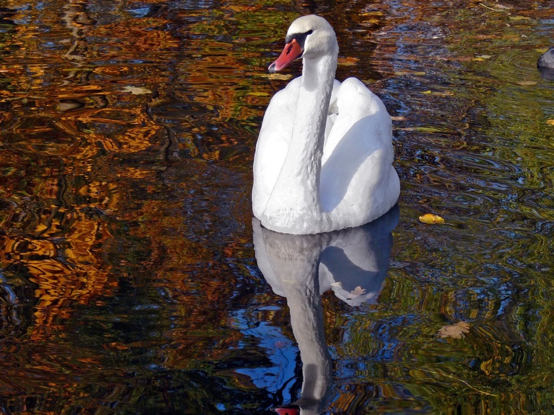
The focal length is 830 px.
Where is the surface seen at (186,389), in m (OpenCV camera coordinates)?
(-0.42, 0.84, 3.82)

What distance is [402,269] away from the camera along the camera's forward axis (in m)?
5.13

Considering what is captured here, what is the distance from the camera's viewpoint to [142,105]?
826cm

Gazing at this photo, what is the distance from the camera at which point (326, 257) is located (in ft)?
17.7

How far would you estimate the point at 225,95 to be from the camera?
8606 millimetres

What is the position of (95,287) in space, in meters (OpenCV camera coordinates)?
(-1.04, 0.46, 4.76)

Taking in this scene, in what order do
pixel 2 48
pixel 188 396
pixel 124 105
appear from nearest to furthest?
1. pixel 188 396
2. pixel 124 105
3. pixel 2 48

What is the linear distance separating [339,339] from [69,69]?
625 centimetres

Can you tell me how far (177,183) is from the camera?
637cm

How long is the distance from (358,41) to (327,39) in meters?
5.75

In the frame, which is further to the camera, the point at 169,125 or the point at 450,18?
the point at 450,18

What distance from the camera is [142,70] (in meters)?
9.52

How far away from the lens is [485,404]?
12.2 ft

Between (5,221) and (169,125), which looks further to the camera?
(169,125)

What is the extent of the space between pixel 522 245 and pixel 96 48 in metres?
6.71

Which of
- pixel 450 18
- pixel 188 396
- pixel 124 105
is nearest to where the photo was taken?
pixel 188 396

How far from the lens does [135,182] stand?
20.9 ft

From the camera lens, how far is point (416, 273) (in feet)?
16.5

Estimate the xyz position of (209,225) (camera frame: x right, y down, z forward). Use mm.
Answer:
(-464, 121, 5687)

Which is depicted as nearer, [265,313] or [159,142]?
[265,313]

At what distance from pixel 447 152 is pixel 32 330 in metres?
4.06

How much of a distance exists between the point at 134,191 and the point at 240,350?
2.39 meters

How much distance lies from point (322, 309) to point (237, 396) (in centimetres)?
102
